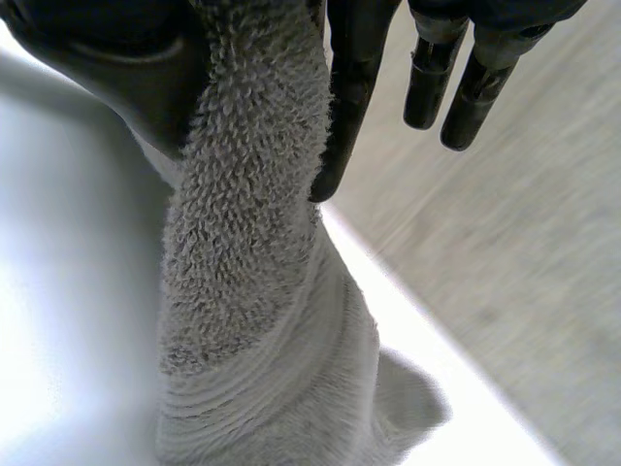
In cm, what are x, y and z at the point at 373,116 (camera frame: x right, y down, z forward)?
(13.1, -22.4, 75.9)

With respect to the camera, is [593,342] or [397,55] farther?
[397,55]

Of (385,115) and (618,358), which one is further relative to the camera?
(385,115)

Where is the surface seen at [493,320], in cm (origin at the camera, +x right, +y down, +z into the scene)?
(29.2, 14.3, 59.5)

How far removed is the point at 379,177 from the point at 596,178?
0.34 metres

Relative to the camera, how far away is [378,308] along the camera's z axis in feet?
1.87

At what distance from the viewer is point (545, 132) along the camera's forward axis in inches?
22.95

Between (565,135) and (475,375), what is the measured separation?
0.39 meters

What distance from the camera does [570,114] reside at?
1.861ft

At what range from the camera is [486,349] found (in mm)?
596

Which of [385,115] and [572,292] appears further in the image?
[385,115]

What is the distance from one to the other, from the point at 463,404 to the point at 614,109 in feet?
1.52

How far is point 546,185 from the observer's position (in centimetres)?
57.4

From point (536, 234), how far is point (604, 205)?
0.09 meters

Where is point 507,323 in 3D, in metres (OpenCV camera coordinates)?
(0.308, 0.144, 0.583)

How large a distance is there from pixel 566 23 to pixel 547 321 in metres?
0.46

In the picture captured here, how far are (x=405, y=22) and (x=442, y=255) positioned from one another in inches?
18.13

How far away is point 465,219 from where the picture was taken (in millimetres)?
637

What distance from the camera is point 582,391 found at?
521 mm

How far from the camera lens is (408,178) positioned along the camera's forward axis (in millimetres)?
704

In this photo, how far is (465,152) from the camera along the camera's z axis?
0.65 m
